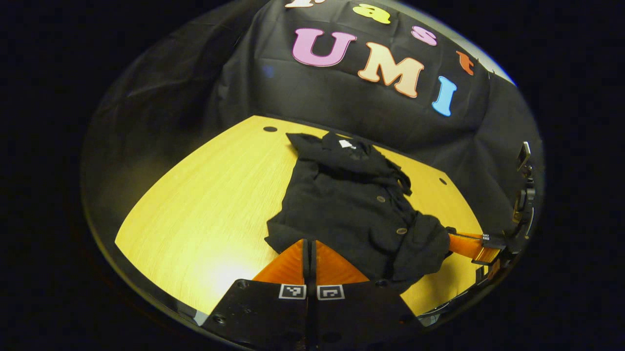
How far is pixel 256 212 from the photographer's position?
215mm

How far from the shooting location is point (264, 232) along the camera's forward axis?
0.630ft

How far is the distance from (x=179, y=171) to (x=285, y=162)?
24.2 centimetres

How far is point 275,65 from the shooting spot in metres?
0.55

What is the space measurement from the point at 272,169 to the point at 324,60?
0.65 m

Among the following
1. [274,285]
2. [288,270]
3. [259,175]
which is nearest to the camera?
[274,285]

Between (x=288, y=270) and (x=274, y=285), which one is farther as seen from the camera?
(x=288, y=270)

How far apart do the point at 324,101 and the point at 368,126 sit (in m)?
0.26

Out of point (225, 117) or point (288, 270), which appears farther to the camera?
point (225, 117)

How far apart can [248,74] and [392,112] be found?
0.76 metres

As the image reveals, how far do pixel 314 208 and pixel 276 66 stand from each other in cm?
75.9

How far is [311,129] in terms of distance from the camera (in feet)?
1.83

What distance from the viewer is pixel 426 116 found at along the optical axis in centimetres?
60.1

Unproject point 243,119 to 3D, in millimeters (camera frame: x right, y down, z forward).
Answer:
(-373, -358, 731)

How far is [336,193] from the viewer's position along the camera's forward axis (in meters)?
0.28

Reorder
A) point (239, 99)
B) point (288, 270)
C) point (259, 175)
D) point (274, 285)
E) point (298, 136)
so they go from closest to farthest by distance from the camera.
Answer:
point (274, 285) → point (288, 270) → point (259, 175) → point (298, 136) → point (239, 99)

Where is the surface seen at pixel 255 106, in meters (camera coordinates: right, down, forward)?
(-0.290, -0.416, 0.683)

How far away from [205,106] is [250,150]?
1.753 ft

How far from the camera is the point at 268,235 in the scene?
0.18 metres

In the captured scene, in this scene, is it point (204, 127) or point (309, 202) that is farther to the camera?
point (204, 127)

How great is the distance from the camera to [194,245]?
5.50 inches

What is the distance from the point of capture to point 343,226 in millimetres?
223

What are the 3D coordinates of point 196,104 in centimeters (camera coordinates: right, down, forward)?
(-51.4, -36.9, 47.0)
